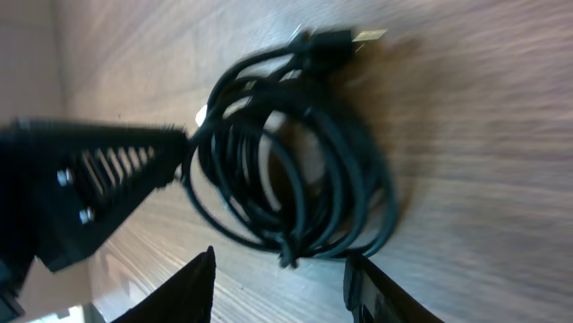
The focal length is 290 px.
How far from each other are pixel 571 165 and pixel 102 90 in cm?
54.6

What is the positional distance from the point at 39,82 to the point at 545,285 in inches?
35.27

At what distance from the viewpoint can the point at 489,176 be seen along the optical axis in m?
0.117

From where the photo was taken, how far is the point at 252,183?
0.613 ft

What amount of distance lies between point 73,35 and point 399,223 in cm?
67.5

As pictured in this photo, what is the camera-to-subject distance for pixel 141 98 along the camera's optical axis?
35.5 centimetres

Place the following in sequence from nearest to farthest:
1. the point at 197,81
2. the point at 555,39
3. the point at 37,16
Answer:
the point at 555,39 → the point at 197,81 → the point at 37,16

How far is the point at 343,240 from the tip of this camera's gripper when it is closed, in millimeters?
65

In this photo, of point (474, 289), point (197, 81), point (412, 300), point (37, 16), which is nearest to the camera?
point (412, 300)

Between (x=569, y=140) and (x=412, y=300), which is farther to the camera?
(x=569, y=140)

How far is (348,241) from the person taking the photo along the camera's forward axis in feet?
0.485

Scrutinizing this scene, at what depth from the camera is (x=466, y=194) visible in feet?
0.404

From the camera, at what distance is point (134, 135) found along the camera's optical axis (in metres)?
0.147

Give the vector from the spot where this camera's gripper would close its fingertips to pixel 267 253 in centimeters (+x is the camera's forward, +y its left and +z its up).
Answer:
(12.6, 1.2, -3.6)

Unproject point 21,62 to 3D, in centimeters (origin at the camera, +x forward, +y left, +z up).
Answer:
(64.3, 58.7, 21.9)

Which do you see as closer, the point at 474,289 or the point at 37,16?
the point at 474,289

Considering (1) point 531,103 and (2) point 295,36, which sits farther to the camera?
(2) point 295,36

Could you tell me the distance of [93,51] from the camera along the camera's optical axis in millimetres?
474

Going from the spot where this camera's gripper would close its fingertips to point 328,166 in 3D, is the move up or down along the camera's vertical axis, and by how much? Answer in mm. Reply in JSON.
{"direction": "up", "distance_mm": 32}

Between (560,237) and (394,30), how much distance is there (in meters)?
0.106

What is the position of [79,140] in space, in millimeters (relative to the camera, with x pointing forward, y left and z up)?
(130, 92, 9)

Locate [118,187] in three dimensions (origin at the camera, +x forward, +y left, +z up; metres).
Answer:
(0.146, 0.084, -0.013)

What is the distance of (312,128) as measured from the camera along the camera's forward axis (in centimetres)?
14.2

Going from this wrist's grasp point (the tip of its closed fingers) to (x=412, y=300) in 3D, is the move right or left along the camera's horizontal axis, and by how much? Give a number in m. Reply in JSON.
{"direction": "right", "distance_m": 0.029}

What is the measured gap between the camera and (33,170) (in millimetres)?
120

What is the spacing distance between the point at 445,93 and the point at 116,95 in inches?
17.04

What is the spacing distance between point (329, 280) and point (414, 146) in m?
0.099
